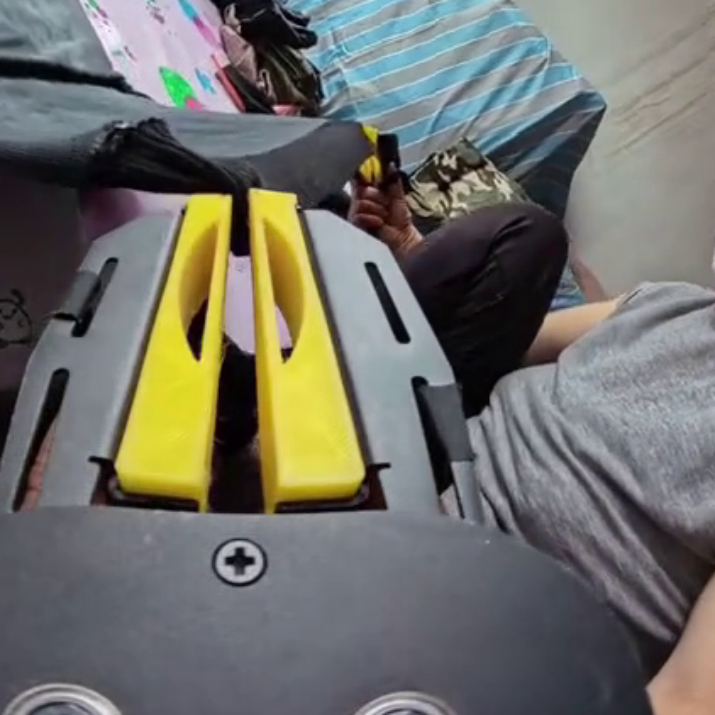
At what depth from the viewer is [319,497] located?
0.239 ft

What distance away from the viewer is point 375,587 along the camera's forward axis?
59 millimetres

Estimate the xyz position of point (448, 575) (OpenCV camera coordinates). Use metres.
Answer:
(0.013, 0.028, 0.061)

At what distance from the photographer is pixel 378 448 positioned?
0.254 ft

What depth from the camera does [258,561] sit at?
59 millimetres

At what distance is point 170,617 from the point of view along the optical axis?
0.051 metres

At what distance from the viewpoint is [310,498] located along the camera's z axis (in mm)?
73

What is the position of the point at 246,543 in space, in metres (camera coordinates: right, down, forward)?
(-0.013, 0.024, 0.059)

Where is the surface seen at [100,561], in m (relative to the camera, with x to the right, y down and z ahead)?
(-0.029, 0.027, 0.052)

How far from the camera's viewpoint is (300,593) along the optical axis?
0.185 feet

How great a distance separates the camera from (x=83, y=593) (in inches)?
1.93

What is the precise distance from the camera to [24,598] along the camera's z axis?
4.6cm
